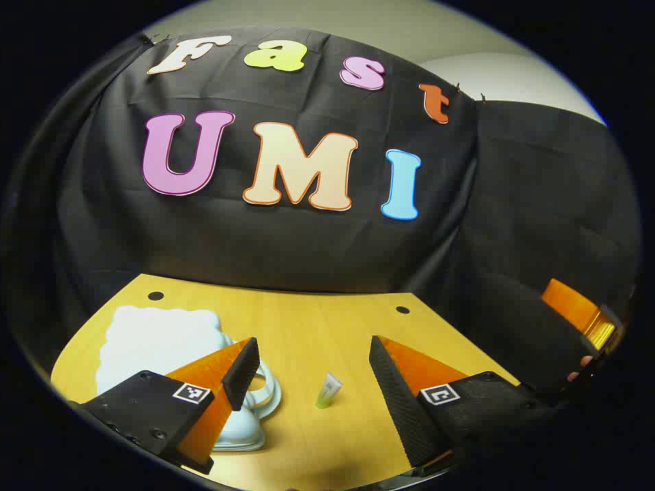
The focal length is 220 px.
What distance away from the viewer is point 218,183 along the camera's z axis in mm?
581

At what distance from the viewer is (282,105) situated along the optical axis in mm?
530

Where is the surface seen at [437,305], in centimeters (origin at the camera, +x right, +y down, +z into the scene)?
(58.0, 35.6, 100.7)

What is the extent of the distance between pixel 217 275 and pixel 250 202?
13.08 inches

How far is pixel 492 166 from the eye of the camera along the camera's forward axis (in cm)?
82.3

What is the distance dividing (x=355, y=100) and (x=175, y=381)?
850mm

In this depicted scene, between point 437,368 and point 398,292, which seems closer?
point 437,368

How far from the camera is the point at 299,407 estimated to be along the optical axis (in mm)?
293

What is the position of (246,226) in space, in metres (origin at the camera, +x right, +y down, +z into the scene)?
(-0.259, -0.069, 0.664)

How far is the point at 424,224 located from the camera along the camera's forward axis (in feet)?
2.75

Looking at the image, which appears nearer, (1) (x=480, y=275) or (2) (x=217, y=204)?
(2) (x=217, y=204)

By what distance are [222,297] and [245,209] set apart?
13.38 inches

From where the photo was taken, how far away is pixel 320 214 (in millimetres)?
709

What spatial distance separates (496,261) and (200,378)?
101.2cm

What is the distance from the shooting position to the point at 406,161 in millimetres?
732

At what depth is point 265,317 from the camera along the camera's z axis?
0.59 meters

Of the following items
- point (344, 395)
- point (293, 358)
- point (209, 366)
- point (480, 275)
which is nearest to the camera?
point (209, 366)

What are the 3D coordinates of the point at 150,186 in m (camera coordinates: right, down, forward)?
(-0.562, -0.219, 0.503)

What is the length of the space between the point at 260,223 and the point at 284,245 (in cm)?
11.7

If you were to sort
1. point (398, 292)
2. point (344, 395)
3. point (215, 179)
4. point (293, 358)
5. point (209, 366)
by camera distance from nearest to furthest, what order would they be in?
1. point (209, 366)
2. point (344, 395)
3. point (293, 358)
4. point (215, 179)
5. point (398, 292)

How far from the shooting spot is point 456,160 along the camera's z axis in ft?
2.66

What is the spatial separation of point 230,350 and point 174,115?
0.74 meters

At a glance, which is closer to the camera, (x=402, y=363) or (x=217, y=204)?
(x=402, y=363)
